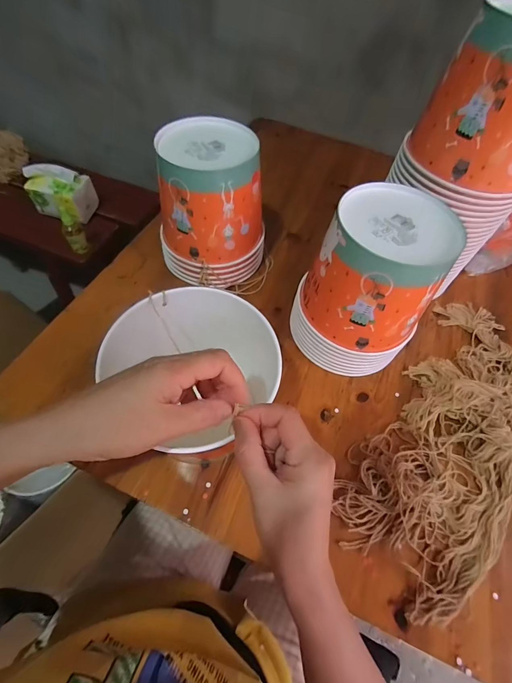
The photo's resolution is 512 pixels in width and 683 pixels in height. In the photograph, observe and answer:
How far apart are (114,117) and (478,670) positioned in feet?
4.272

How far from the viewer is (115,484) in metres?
0.360

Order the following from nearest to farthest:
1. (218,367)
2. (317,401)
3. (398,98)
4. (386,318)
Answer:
(218,367), (386,318), (317,401), (398,98)

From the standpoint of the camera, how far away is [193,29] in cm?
75.6

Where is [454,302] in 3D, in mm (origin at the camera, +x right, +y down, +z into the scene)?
(326, -65, 529)

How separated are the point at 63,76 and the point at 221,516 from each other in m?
1.195

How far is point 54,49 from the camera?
860mm

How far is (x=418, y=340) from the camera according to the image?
19.09 inches

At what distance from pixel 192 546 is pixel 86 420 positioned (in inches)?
14.43

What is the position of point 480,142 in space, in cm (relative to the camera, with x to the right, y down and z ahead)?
(23.6, -20.9, 33.8)

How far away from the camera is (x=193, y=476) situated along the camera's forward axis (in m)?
0.367

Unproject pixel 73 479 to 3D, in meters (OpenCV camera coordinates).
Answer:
(-0.323, 0.245, 0.571)

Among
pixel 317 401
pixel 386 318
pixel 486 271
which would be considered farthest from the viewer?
pixel 486 271

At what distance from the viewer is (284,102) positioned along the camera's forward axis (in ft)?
2.611

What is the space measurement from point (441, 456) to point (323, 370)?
0.567 feet

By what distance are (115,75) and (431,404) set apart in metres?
1.111

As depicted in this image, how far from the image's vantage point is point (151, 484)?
0.358 meters

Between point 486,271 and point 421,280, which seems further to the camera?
point 486,271

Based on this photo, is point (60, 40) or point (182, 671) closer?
point (182, 671)

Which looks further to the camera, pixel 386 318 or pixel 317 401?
pixel 317 401

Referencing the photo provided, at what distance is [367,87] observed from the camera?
714 mm

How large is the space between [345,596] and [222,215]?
44.6 cm

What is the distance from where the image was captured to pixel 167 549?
0.453 meters
